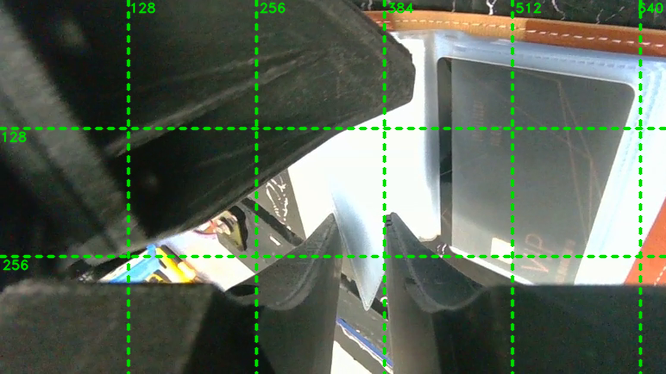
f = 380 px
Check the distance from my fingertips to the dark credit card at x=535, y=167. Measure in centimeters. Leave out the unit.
6.6
